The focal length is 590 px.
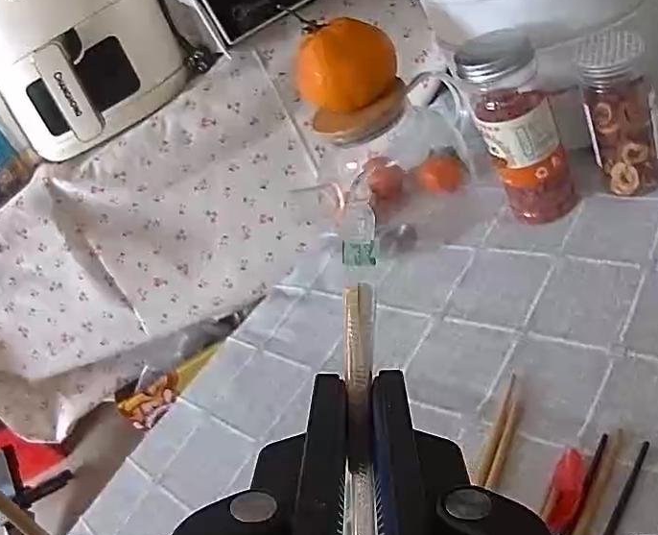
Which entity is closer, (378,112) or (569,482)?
(569,482)

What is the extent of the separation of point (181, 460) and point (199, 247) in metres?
0.337

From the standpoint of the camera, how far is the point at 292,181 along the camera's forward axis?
726mm

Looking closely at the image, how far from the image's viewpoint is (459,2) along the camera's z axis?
418 mm

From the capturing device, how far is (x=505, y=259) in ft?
1.452

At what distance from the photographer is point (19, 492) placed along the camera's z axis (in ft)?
2.566

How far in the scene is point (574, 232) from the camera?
0.426m

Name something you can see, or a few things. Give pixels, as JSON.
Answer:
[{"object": "clear wrapper", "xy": [359, 324]}]

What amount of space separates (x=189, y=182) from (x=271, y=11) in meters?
0.232

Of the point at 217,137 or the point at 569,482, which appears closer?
the point at 569,482

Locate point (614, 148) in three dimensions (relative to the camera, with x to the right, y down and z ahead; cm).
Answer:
(21.6, -8.9, 40.5)

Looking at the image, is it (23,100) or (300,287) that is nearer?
(300,287)

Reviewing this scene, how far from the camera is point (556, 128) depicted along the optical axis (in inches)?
16.20

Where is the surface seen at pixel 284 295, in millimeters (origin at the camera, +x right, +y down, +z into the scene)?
(-41, 26, 541)

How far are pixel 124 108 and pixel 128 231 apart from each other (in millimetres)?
155

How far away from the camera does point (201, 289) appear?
739mm

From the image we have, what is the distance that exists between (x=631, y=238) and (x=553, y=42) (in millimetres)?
158

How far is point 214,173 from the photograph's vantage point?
0.705 meters
